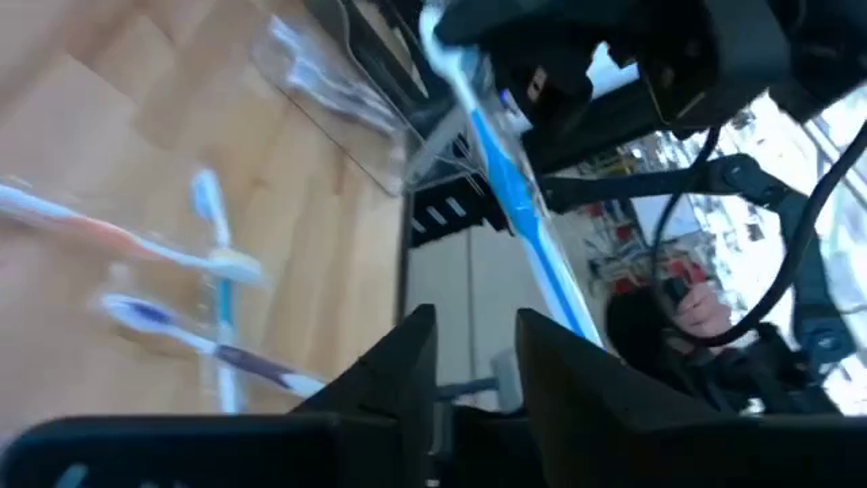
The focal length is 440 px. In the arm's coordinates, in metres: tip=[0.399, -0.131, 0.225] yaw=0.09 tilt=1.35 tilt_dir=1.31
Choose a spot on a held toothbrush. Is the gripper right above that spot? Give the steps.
Held toothbrush: pixel (522, 204)
Spot straight below the gripper: (49, 483)
Offset right in the image ≈ 0.031 m
Offset up in the image ≈ 0.076 m
Image right, in the arm's axes = (cos(yaw), sin(yaw)) = (cos(0.09), sin(0.09)) = (0.996, 0.090)
Image up, in the arm's axes = (-sin(yaw), cos(yaw)) = (-0.090, 0.996)
Move = offset right × image right + offset up × image up = 0.031 × (0.996, 0.090) + 0.076 × (-0.090, 0.996) = (0.024, 0.078) m
New position = tip + move = (0.399, -0.131) + (0.024, 0.078) = (0.423, -0.053) m
Distance to move = √(0.024² + 0.078²) = 0.082 m
Lined up (within 0.02 m)? 0.082 ≥ 0.02, so no
